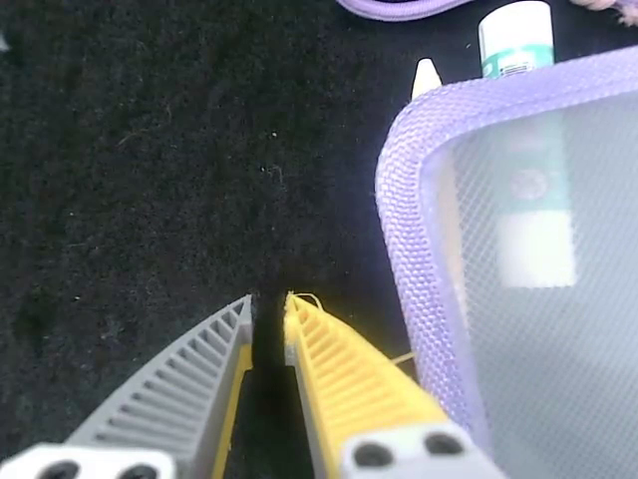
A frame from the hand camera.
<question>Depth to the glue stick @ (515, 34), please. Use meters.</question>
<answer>Approximately 0.138 m</answer>
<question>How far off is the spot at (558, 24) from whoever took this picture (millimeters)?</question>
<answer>Approximately 152 mm</answer>
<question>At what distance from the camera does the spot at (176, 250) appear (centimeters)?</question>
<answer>Approximately 15.2 cm</answer>
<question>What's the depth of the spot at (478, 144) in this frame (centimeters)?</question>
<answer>Approximately 14.5 cm</answer>
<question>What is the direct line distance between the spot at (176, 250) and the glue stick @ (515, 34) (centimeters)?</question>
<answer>Approximately 12.7 cm</answer>
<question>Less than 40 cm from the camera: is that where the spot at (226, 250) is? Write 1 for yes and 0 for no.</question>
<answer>1</answer>
